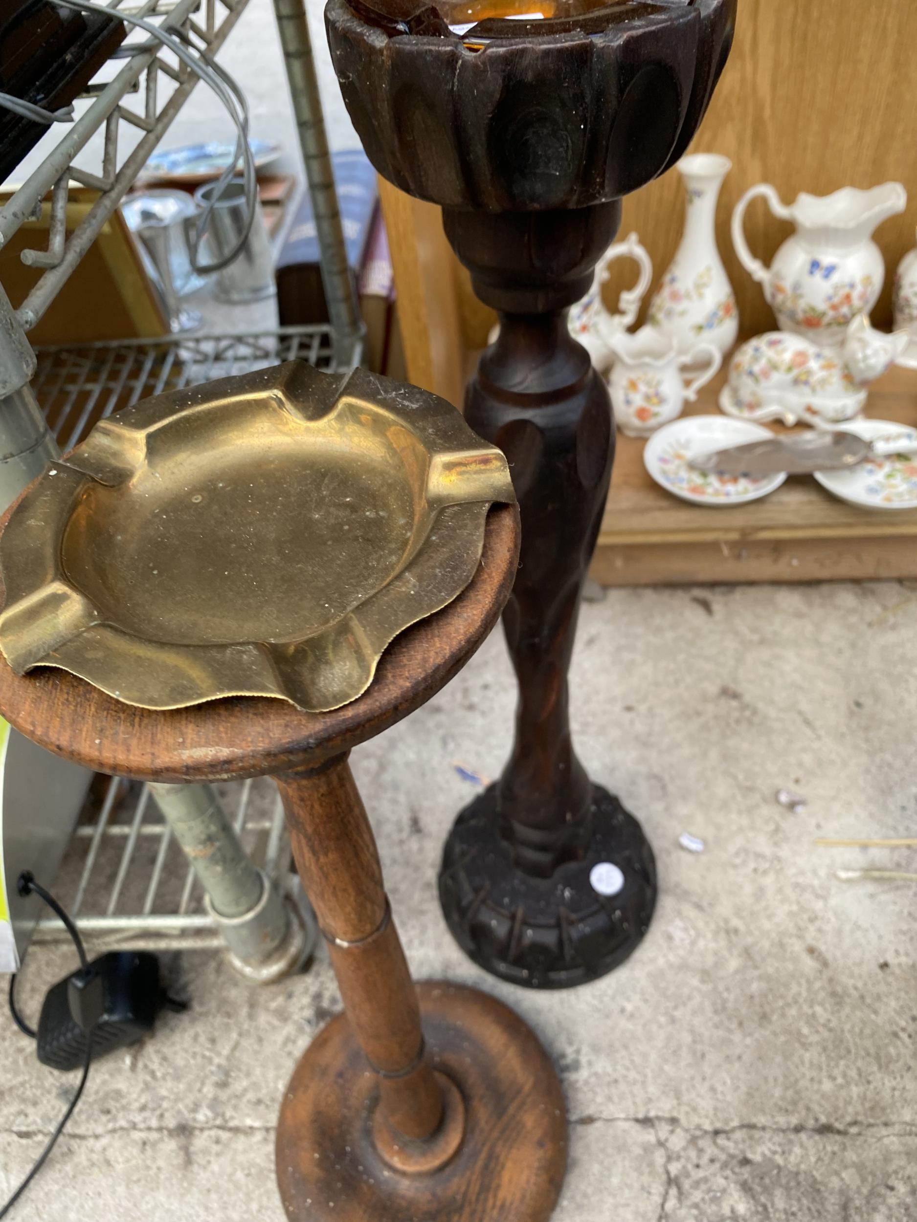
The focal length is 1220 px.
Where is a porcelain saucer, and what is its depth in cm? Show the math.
Location: (700, 443)
Edge pixels: (646, 446), (785, 478)
Span in the image = sqrt((785 - 646)**2 + (478 - 446)**2) = 143 px
True span ~ 11.7 cm
Distance = focal length * true span / span in the image = 1220 * 11.7 / 143 = 99.8 cm
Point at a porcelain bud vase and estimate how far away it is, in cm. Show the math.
Location: (698, 268)
Edge pixels: (688, 356), (703, 153)
Span in the image = sqrt((703 - 688)**2 + (356 - 153)**2) = 204 px
True span ~ 16.6 cm
Distance = focal length * true span / span in the image = 1220 * 16.6 / 204 = 99.3 cm
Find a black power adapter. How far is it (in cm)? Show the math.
Location: (101, 1008)
Edge pixels: (38, 1051), (158, 971)
Span in the image = sqrt((158 - 38)**2 + (1051 - 971)**2) = 144 px
True span ~ 9.3 cm
Distance = focal length * true span / span in the image = 1220 * 9.3 / 144 = 78.8 cm
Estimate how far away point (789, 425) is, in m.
1.013
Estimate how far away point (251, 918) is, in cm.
78.0
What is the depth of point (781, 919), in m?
0.835
